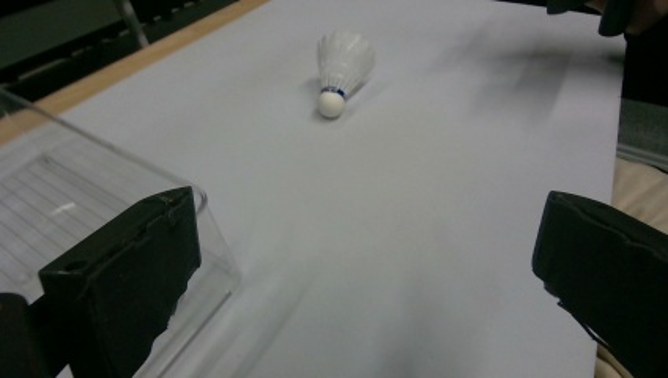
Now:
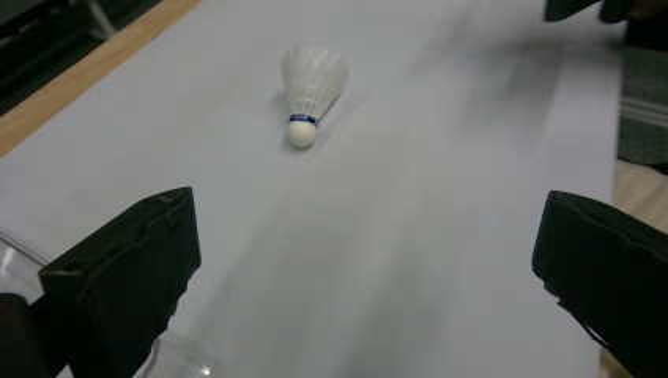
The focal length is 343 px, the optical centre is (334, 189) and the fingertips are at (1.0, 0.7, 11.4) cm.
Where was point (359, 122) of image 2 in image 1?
[383, 103]
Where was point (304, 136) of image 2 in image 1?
[334, 107]
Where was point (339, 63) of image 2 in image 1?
[368, 49]
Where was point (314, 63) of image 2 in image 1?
[347, 45]
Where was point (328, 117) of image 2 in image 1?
[355, 97]
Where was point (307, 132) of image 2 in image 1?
[336, 103]
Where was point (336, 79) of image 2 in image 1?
[365, 62]
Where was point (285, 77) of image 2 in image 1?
[320, 60]
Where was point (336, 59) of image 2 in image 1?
[366, 45]
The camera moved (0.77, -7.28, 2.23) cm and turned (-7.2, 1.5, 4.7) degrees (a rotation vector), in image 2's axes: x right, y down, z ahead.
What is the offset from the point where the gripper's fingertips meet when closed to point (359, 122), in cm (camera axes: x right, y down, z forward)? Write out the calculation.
In image 1: (383, 103)
Lens distortion: small
Without the rotation = (383, 103) rotated by (7.2, -1.5, -4.7) degrees = (366, 52)
Shift in y = 52 - 122 = -70 px
Pixels from centre = 52 - 189 = -137 px
Depth = (focal length * move down - pixels from centre * move ahead) / shift = (343 * (-7.28) - (-137) * 2.23) / (-70) = (-2497.04 - (-305.51)) / (-70) = -2191.53 / (-70) = 31.3 cm
Right of the camera = (x - centre x) * depth / focal length = (359 - 334) * 31.3 / 343 = 2.3 cm
Down from the camera = (y - centre y) * depth / focal length = (122 - 189) * 31.3 / 343 = -6.1 cm
Offset = (right, down, depth) - fingertips = (2.3, -6.1, 31.3) - (1.0, 0.7, 11.4) = (1.3, -6.8, 19.9) cm
Between the fingers? no
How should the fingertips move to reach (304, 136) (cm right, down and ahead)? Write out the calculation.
In image 1: (334, 107)
Lens distortion: small
Without the rotation = (334, 107) rotated by (7.2, -1.5, -4.7) degrees = (316, 60)
Shift in y = 60 - 136 = -76 px
Pixels from centre = 60 - 189 = -129 px
Depth = (focal length * move down - pixels from centre * move ahead) / shift = (343 * (-7.28) - (-129) * 2.23) / (-76) = (-2497.04 - (-287.67)) / (-76) = -2209.37 / (-76) = 29.1 cm
Right of the camera = (x - centre x) * depth / focal length = (304 - 334) * 29.1 / 343 = -2.5 cm
Down from the camera = (y - centre y) * depth / focal length = (136 - 189) * 29.1 / 343 = -4.5 cm
Offset = (right, down, depth) - fingertips = (-2.5, -4.5, 29.1) - (1.0, 0.7, 11.4) = (-3.5, -5.2, 17.7) cm
Between the fingers? no
